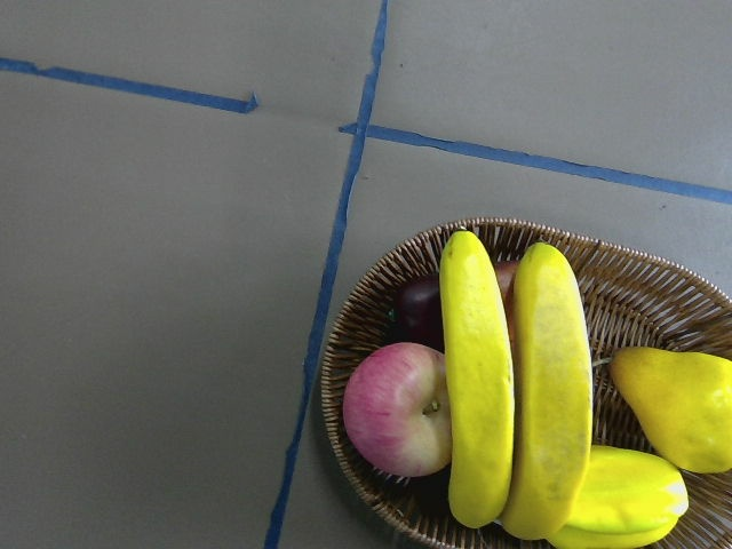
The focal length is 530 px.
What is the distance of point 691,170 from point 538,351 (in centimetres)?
22.9

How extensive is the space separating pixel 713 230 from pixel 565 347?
204mm

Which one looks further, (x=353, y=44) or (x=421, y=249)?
(x=353, y=44)

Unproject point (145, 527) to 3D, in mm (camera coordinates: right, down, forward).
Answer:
(-168, 193, 399)

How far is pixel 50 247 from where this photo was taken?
0.42m

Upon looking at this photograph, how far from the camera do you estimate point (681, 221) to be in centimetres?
40.9

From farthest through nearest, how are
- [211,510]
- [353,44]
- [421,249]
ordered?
1. [353,44]
2. [211,510]
3. [421,249]

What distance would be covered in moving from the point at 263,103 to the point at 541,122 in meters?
0.22

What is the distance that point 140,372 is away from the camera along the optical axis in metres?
0.41

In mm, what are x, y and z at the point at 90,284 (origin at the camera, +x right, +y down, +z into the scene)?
(-217, 9, 414)

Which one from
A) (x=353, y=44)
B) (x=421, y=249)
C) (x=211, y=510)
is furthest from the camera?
(x=353, y=44)

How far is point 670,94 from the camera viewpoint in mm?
416

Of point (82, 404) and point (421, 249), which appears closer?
point (421, 249)

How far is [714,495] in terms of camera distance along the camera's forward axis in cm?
36.7

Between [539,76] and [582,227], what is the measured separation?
0.12 metres

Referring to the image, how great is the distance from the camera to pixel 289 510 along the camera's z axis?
1.304 feet

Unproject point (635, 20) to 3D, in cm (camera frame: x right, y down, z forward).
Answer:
(21.4, -20.2, 42.1)

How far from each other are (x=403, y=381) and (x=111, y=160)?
0.29 meters

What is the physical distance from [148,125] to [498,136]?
279 millimetres

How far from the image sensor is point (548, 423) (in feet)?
0.95

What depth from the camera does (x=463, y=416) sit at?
0.29m

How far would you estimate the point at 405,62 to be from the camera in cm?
42.2

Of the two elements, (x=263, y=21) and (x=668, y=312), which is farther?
(x=263, y=21)
